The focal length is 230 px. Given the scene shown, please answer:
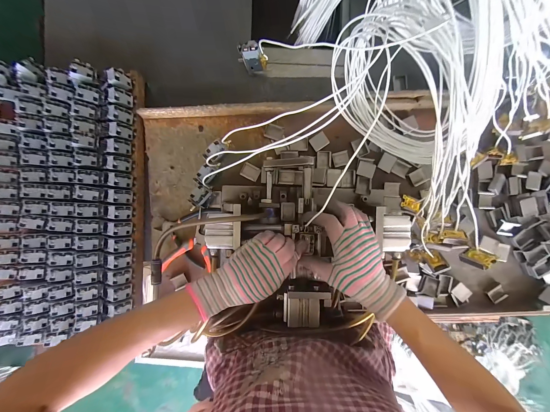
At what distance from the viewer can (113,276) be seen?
39.4 cm

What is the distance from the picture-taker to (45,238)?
0.407 meters

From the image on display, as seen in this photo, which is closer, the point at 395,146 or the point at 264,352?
the point at 264,352

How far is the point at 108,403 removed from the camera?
4.145 ft

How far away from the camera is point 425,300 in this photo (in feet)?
1.409

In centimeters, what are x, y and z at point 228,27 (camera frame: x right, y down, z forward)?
(-8.9, -34.5, 44.6)

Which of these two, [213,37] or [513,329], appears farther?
[513,329]

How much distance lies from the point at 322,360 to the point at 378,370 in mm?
120

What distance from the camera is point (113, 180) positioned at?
389 mm

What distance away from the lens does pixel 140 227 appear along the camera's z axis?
0.432 m

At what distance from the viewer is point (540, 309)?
41.8 cm

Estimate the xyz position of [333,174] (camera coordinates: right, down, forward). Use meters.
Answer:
(0.109, -0.058, 0.428)

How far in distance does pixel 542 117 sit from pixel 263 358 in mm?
571

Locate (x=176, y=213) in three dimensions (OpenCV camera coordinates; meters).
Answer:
(-0.188, 0.014, 0.443)

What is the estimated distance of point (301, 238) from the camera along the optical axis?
35.7cm

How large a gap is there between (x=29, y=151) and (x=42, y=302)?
0.261 meters

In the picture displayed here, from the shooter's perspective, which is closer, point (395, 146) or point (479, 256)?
point (479, 256)

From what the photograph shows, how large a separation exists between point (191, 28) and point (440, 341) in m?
0.624

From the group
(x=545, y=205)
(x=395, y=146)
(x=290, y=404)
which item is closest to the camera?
(x=290, y=404)

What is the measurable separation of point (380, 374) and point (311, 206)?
281 millimetres

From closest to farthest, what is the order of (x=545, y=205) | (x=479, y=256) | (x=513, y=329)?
(x=479, y=256) < (x=545, y=205) < (x=513, y=329)

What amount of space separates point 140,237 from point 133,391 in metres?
1.440

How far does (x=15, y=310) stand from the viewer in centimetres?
41.0
